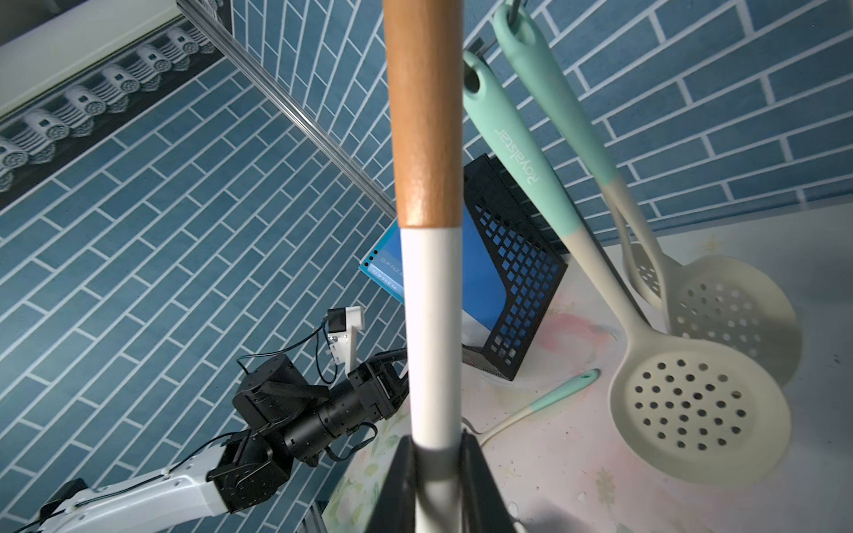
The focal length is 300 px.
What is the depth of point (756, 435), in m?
0.207
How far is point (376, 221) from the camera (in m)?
0.930
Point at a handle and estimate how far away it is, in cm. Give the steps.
Position in the image: (584, 380)
Edge pixels: (530, 407), (599, 372)
Size in pixels = √((599 − 530)² + (407 − 372)²) = 77 px
Physical size ≈ 11.6 cm
Distance from the camera = focal length × physical size / size in pixels = 300 × 11.6 / 77 = 45.2 cm
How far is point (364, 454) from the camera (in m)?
0.740
